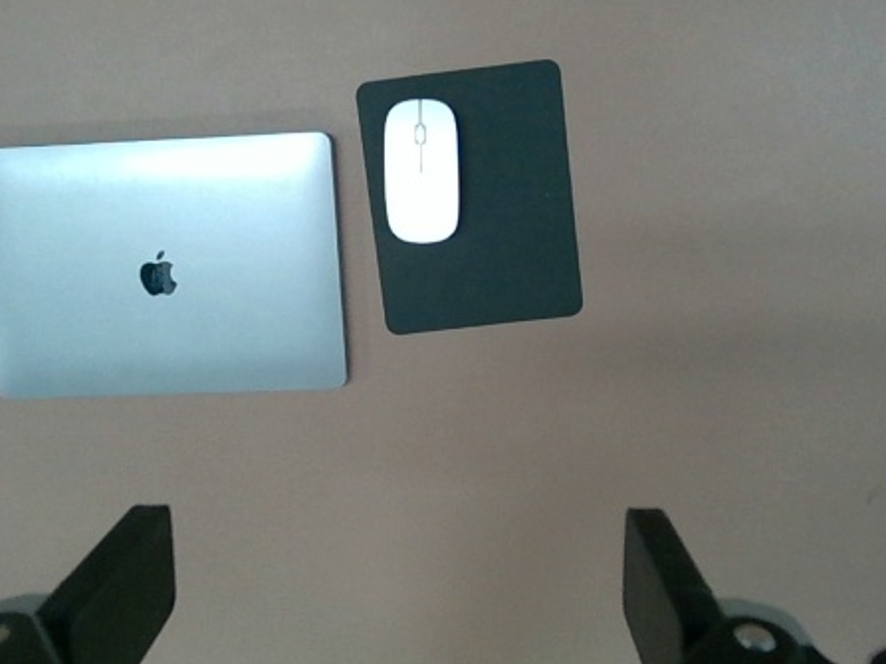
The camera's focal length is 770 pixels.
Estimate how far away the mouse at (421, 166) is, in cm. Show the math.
True size ≈ 11.4 cm
Edge pixels: (421, 100), (421, 242)
Size in the image = 242 − 100 = 142 px
Distance = focal length × true size ÷ size in the image = 770 × 11.4 ÷ 142 = 61.8 cm
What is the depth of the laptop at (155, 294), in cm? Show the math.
True size ≈ 21.3 cm
Edge pixels: (148, 140), (161, 394)
Size in the image = √((161 − 148)² + (394 − 140)²) = 254 px
Distance = focal length × true size ÷ size in the image = 770 × 21.3 ÷ 254 = 64.6 cm
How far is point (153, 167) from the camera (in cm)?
62.3
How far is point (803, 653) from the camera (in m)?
0.103
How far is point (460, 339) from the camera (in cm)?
64.5
